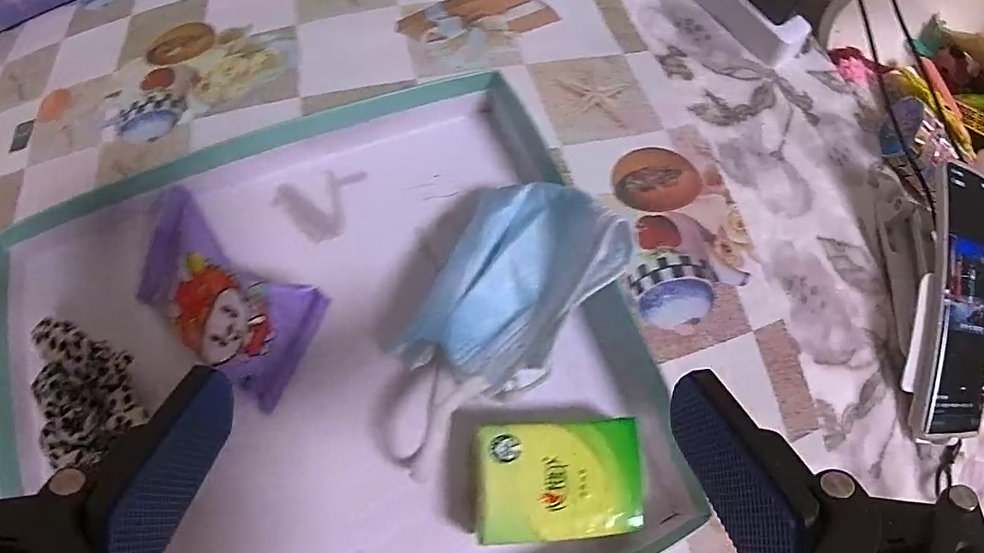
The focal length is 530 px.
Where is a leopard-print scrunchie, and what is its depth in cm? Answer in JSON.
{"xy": [78, 396], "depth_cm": 17.5}
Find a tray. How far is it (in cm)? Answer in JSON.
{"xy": [233, 146], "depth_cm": 24.2}
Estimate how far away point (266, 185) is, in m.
0.256
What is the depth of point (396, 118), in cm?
26.4
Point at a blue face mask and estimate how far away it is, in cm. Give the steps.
Pixel: (511, 281)
Endpoints: (435, 284), (549, 369)
Span in pixels = sqrt((549 - 435)^2 + (369 - 284)^2) = 142 px
Actual span ≈ 5.5 cm
Distance from the camera = focal length * actual span / span in pixels = 530 * 5.5 / 142 = 20.5 cm
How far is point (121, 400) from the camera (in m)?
0.182
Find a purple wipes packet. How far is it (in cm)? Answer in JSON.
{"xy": [229, 292], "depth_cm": 18.8}
